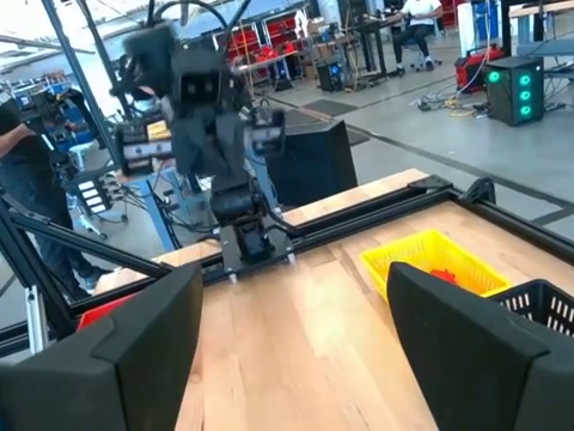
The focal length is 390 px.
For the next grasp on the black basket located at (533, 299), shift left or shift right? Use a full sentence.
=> Horizontally, the black basket located at (533, 299) is offset from the gripper to the right.
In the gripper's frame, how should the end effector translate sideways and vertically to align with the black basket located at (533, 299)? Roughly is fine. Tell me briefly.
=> Shift 27 centimeters right and 17 centimeters down.
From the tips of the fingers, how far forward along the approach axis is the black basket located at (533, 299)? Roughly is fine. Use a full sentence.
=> Along where the gripper points, the separation between its tips and the black basket located at (533, 299) is 24 centimeters.
